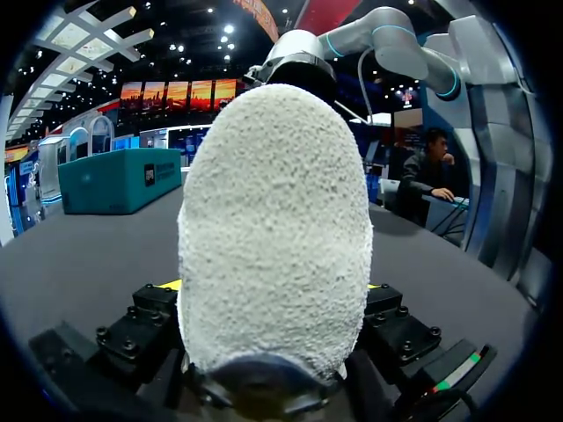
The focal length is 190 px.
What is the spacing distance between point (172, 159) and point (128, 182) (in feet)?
0.887

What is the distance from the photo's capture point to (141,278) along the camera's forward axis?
142 millimetres

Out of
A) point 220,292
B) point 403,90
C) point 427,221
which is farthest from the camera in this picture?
point 403,90

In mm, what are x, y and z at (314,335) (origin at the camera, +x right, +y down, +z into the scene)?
(11, 35, 43)

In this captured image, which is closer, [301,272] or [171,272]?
[301,272]

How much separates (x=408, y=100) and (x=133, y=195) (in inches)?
218.52

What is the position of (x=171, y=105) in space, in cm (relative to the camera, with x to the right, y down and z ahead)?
(-299.0, -299.4, 409.3)

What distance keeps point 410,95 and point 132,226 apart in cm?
562.6

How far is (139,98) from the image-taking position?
364.5cm

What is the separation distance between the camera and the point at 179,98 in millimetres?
4095

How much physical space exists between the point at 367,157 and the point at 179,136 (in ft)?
15.755

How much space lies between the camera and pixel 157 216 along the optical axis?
1.022 feet

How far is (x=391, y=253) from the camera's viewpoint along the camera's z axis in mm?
212

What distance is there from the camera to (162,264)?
0.173 metres

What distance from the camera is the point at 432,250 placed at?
210mm

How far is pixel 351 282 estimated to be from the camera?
0.158ft

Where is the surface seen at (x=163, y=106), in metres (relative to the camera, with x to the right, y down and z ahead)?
(-3.235, -2.986, 4.021)

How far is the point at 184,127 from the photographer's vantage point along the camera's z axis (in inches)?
173.34

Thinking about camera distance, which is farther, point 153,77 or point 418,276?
point 153,77

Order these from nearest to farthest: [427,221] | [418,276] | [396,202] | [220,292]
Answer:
[220,292], [418,276], [427,221], [396,202]

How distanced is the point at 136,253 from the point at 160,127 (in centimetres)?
563.7

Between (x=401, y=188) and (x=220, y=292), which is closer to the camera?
(x=220, y=292)

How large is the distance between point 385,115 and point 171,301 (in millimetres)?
5384
